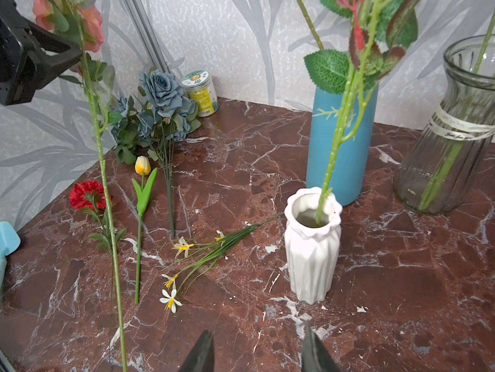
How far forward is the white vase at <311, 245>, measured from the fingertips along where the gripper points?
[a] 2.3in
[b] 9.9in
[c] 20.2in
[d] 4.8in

[d] 4.8in

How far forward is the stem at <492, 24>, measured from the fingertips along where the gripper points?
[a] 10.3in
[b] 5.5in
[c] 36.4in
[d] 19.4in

[a] 10.3in

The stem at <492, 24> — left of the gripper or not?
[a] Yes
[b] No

[b] No

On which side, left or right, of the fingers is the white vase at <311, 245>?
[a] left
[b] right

[b] right

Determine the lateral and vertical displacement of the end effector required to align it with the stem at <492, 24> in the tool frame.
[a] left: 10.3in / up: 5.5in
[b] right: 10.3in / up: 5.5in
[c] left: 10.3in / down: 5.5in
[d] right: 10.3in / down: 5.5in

[b] right: 10.3in / up: 5.5in

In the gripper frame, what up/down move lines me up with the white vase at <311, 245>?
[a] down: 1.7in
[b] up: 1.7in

[a] down: 1.7in

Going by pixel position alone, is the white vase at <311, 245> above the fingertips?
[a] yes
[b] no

[a] yes

